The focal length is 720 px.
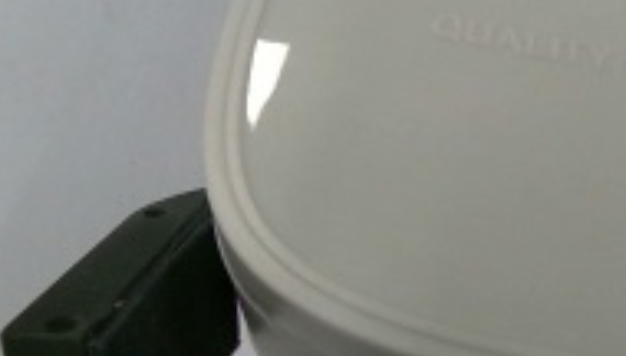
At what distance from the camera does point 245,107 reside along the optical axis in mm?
67

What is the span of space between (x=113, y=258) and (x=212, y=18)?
5.98 inches

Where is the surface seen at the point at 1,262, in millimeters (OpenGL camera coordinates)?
(-75, -21, -190)

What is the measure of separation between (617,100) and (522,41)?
0.43 inches

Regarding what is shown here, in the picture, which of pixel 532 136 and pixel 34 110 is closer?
pixel 532 136

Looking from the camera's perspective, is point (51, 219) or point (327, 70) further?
point (51, 219)

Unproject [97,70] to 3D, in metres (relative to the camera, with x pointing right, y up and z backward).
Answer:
(-0.059, 0.030, -0.217)

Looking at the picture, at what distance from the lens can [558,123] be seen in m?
0.064

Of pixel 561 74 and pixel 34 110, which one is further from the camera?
pixel 34 110

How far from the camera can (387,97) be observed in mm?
66

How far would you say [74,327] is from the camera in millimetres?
72

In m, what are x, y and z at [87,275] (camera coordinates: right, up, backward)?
(-0.024, -0.011, -0.082)

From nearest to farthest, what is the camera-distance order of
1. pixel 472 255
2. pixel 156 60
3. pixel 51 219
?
1. pixel 472 255
2. pixel 51 219
3. pixel 156 60

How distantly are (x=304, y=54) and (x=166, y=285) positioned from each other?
30 millimetres

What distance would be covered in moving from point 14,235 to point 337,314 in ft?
0.509

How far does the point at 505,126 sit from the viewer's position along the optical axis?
0.211ft

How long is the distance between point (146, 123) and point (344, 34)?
0.147 metres

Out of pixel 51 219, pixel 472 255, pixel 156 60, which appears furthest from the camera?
pixel 156 60

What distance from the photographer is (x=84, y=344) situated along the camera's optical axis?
69 mm

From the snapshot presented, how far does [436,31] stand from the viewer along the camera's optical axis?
6.9 centimetres

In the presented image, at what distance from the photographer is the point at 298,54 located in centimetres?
6.8

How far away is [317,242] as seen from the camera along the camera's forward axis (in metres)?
0.061
